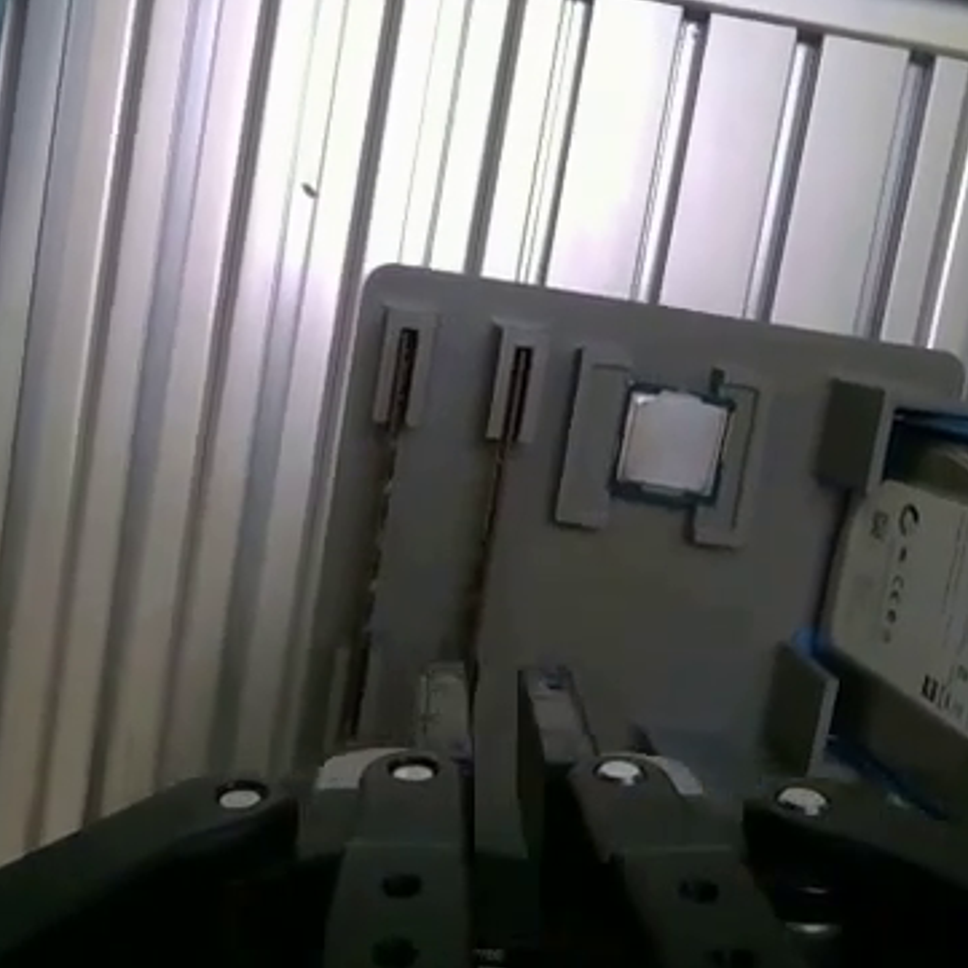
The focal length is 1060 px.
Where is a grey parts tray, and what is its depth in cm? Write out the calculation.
Location: (580, 484)
Opposite edges: (333, 498), (823, 574)
Size in the image = sqrt((823 - 333)^2 + (574 - 498)^2) = 496 px
True size ≈ 16.9 cm
Depth = focal length * true size / size in the image = 1060 * 16.9 / 496 = 36.1 cm
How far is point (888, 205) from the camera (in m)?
0.360
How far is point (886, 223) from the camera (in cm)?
36.0
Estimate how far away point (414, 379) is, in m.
0.328
